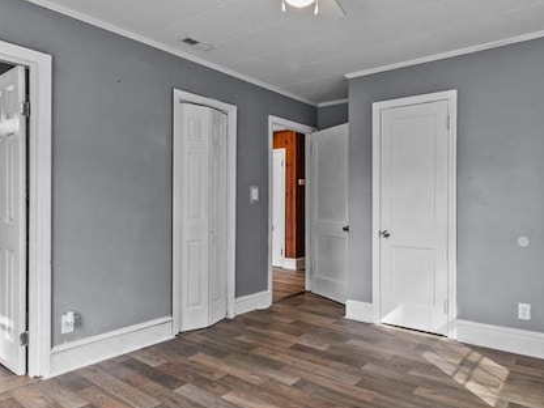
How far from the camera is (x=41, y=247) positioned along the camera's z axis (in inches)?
115

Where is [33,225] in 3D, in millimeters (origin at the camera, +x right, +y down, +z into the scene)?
(-1641, 152, 2914)

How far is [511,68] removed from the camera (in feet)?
11.2

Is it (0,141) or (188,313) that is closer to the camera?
(0,141)

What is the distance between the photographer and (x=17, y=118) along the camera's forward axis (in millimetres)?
2988

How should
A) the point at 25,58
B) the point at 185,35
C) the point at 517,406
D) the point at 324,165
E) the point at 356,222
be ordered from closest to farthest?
the point at 517,406 < the point at 25,58 < the point at 185,35 < the point at 356,222 < the point at 324,165

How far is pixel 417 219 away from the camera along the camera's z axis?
12.9ft

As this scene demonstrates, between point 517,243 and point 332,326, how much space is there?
1.86 metres

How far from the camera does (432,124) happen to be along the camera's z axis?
3840 millimetres

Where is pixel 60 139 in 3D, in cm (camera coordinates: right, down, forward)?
(-153, -47, 307)

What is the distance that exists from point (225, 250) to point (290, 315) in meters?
1.03

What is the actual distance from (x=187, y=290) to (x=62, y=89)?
2010mm

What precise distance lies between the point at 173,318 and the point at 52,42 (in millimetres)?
2418

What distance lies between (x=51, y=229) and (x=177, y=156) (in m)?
1.26

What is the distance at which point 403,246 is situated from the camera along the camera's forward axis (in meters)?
4.00

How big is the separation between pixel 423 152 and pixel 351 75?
3.91ft

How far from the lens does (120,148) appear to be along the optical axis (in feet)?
11.3

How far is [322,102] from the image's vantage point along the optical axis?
569 centimetres

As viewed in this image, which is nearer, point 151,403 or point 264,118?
point 151,403

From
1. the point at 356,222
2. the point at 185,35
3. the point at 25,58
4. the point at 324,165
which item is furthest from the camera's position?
the point at 324,165

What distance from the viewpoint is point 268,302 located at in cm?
488

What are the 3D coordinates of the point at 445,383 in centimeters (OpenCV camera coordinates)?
(120, 125, 277)

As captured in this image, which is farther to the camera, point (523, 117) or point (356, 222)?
point (356, 222)
